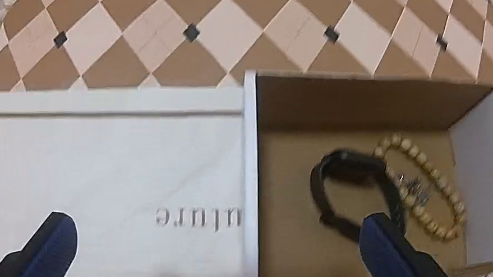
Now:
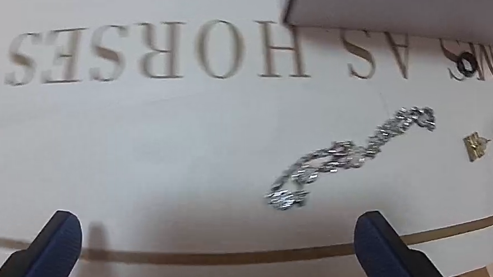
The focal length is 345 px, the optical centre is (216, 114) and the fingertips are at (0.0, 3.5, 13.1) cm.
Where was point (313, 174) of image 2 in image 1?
out of view
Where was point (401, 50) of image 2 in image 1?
out of view
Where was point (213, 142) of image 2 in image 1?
out of view
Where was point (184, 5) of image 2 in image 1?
[170, 276]
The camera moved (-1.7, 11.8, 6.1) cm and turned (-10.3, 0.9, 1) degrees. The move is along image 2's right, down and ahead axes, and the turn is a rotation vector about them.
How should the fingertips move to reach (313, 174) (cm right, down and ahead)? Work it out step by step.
Same point in image 1: out of view, so can't triangulate
Depth by eye ≈ 13.4 cm
Right of the camera = (x − centre x) × depth / focal length = (313 − 216) × 13.4 / 345 = 3.8 cm
Down from the camera = (y − centre y) × depth / focal length = (174 − 114) × 13.4 / 345 = 2.3 cm
From the fingertips = (right, down, depth) − fingertips = (3.8, 2.3, 13.4) − (0.0, 3.5, 13.1) = (3.8, -1.2, 0.3) cm
Between the fingers? maybe
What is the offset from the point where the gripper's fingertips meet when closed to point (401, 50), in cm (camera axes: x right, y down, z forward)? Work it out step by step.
Same point in image 1: out of view, so can't triangulate
Depth by eye ≈ 15.0 cm
Right of the camera ≈ 9.1 cm
Down from the camera ≈ -3.1 cm
From the fingertips = (right, down, depth) − fingertips = (9.1, -3.1, 15.0) − (0.0, 3.5, 13.1) = (9.1, -6.6, 1.9) cm
Between the fingers? no
